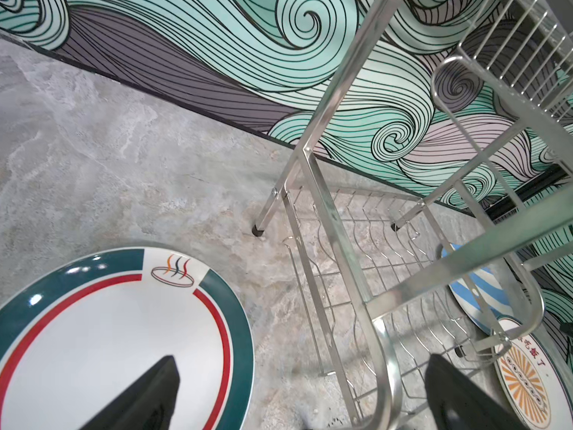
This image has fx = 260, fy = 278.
<question>Tell me how far into the scene the spot at <127, 300> sits, measured from the camera. Use centimeters. Round it. Reply in plain English.</question>
<answer>Estimated at 25 centimetres.</answer>
<question>Compute the depth of the spot at <184, 45> in camera coordinates. Use centimeters. Round it. Reply in plain English.</question>
<answer>42 centimetres from the camera.</answer>
<question>How far is the spot at <162, 97> from where the picture was taken? Use centimeters. Round it. Reply in plain English.</question>
<answer>Around 47 centimetres.</answer>
<question>At what distance from the camera does the spot at <54, 198> appear? Use centimeters. Round it. Reply in plain English.</question>
<answer>Roughly 28 centimetres from the viewpoint.</answer>
<question>What's the distance from my viewpoint to the spot at <94, 41>? Use centimeters. Round it. Reply in plain English.</question>
<answer>That's 41 centimetres.</answer>
<question>Which is closer to where the photo was taken from, the spot at <411, 356> or the spot at <52, 199>? Reply in plain English.</question>
<answer>The nearer one is the spot at <52, 199>.</answer>
<question>The spot at <127, 300> from the spot at <52, 199>, distance? Use centimeters. Round it. Reply in plain English.</question>
<answer>They're about 13 centimetres apart.</answer>
